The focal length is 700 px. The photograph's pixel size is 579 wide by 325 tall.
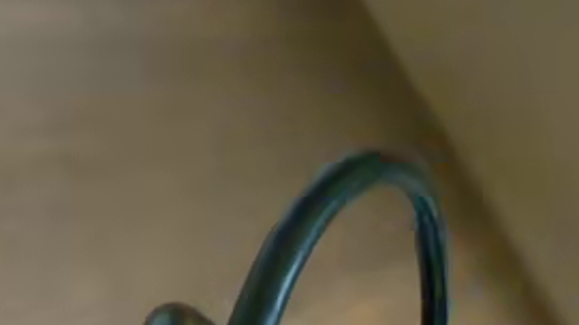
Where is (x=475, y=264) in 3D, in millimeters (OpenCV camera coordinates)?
(204, 114, 791)

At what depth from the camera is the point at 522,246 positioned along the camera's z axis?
88.6 cm

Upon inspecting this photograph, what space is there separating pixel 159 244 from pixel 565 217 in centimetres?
55.1

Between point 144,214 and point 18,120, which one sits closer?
point 18,120

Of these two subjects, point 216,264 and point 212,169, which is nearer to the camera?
point 216,264

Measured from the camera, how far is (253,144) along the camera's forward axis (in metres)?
0.64

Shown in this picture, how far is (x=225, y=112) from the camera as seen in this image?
63.4cm

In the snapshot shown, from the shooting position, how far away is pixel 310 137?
2.320ft

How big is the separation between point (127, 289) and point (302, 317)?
0.529ft

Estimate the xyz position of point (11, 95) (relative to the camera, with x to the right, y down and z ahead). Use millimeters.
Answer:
(-198, -48, 480)

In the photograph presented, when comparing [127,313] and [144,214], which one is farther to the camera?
[144,214]

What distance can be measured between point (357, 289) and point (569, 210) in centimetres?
35.3

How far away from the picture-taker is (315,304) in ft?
1.89

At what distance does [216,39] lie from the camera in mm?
689

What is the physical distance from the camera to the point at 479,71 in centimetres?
90.3

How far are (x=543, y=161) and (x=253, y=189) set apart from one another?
1.397ft

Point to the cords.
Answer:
(349, 313)

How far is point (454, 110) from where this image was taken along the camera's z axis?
924 millimetres
